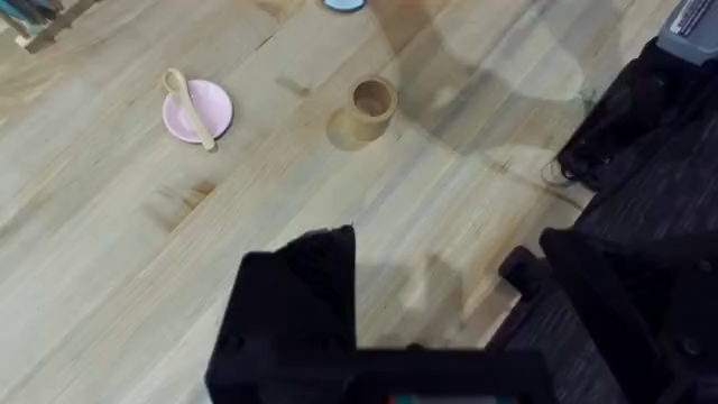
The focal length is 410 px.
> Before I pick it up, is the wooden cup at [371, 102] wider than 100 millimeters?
Nope
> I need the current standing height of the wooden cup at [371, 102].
Its top is 60 millimeters up.
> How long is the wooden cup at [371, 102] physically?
I'd put the wooden cup at [371, 102] at 78 millimeters.
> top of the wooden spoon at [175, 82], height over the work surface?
Its top is 16 millimeters up.
